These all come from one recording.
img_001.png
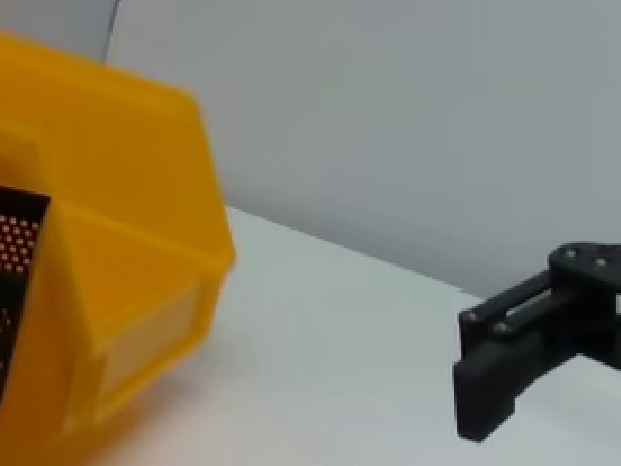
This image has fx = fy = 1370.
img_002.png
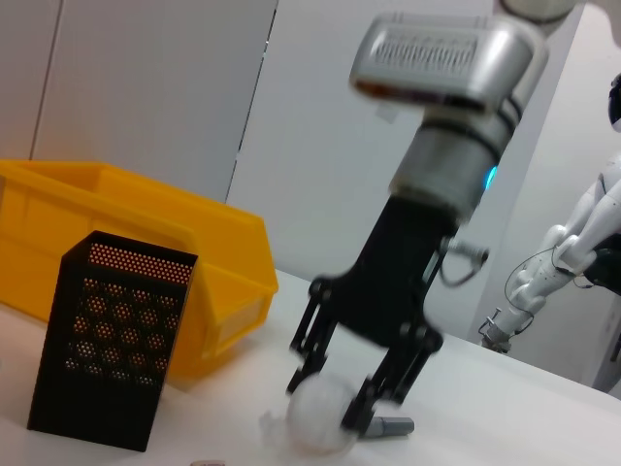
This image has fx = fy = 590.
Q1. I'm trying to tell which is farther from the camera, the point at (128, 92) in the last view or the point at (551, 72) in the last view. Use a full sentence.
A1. Between the point at (128, 92) in the last view and the point at (551, 72) in the last view, the object deeper in the scene is the point at (551, 72) in the last view.

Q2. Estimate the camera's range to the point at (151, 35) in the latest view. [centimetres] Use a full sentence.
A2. The range from the camera to the point at (151, 35) in the latest view is 61.1 centimetres.

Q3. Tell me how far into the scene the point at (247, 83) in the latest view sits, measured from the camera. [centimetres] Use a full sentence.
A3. The point at (247, 83) in the latest view is at a depth of 84.3 centimetres.

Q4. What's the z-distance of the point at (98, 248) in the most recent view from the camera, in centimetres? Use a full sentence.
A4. Relative to the camera, the point at (98, 248) in the most recent view sits at a depth of 40.2 centimetres.

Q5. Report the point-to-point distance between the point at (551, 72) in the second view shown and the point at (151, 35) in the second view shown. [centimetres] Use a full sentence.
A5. The point at (551, 72) in the second view shown and the point at (151, 35) in the second view shown sit about 50.4 centimetres from each other.

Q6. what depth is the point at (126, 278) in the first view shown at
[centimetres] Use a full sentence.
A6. The point at (126, 278) in the first view shown lies at roughly 56.6 centimetres from the camera.

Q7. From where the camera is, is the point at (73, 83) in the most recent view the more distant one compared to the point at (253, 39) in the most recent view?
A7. No.

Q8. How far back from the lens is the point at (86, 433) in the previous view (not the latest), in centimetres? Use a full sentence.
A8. From the lens, the point at (86, 433) in the previous view (not the latest) is about 52.6 centimetres away.

